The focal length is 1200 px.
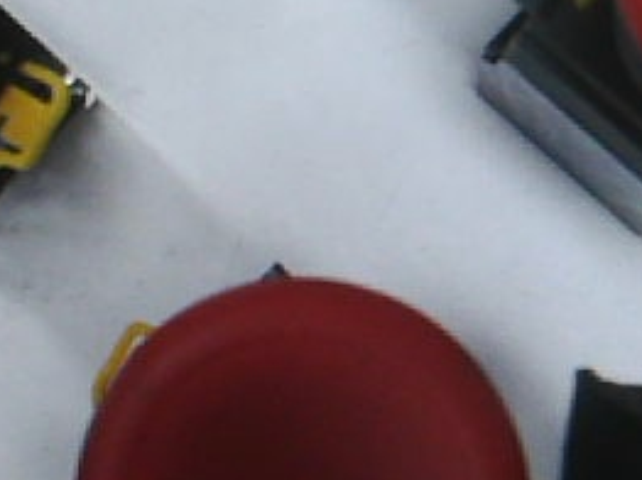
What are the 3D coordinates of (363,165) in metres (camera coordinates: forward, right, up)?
(0.177, 0.006, 0.011)

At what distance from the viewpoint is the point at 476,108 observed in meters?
0.178

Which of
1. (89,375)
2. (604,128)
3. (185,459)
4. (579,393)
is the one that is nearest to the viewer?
(185,459)

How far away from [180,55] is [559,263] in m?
0.064

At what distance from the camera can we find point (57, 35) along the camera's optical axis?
17.8cm

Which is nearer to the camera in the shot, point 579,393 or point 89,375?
point 579,393

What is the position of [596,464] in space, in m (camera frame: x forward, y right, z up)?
(0.117, 0.026, -0.021)

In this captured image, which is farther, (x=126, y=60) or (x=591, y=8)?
(x=126, y=60)

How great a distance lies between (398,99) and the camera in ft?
0.584

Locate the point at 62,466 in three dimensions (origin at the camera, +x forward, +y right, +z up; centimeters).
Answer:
(17.4, -3.7, -3.3)

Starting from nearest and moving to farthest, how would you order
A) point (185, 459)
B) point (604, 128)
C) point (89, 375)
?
point (185, 459)
point (604, 128)
point (89, 375)

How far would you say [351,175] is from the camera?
0.177m

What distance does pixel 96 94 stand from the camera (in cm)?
17.7

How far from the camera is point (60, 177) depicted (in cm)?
17.7

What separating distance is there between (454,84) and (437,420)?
88 mm

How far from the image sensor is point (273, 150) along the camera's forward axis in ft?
0.581

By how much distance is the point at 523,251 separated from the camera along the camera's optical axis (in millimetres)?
177

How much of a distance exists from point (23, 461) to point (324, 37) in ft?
0.250

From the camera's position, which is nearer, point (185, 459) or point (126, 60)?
point (185, 459)

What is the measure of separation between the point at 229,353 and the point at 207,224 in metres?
0.077

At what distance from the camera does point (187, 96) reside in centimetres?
17.8

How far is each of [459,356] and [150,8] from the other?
0.096m

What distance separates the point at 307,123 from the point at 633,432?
3.22 inches
